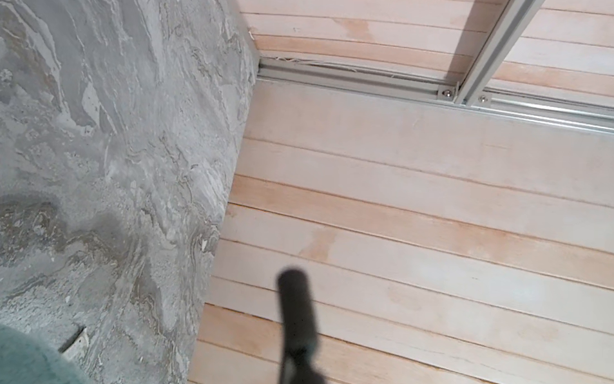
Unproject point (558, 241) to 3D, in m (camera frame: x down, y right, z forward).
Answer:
(0.076, 0.412, 0.754)

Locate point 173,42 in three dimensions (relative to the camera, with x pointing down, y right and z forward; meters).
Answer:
(-0.150, -0.145, 0.449)

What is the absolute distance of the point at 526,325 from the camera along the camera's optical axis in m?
0.746

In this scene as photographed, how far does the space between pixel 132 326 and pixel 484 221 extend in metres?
0.583

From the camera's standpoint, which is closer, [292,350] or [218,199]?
[292,350]

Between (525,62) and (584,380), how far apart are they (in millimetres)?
477

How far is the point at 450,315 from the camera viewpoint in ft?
2.488

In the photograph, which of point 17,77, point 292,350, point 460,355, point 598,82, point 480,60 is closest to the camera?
point 292,350

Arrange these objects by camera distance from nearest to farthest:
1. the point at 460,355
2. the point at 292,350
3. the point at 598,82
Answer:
the point at 292,350, the point at 598,82, the point at 460,355

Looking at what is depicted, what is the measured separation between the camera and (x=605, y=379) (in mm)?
727

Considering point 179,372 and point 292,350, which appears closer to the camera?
point 292,350

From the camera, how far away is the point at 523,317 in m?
0.748

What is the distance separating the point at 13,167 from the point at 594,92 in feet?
2.590

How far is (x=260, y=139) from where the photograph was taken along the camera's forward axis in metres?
0.822

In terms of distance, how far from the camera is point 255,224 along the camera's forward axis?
805mm

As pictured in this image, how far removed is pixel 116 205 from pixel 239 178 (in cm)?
41.4

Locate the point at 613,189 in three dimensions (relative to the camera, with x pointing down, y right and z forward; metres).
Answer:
(-0.004, 0.497, 0.754)

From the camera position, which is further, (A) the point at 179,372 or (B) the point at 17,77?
(A) the point at 179,372

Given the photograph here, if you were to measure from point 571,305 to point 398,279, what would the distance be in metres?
0.272

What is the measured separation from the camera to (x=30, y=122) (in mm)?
285

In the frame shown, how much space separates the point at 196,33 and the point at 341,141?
374 mm

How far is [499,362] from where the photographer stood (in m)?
0.744

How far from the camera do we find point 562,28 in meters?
0.579
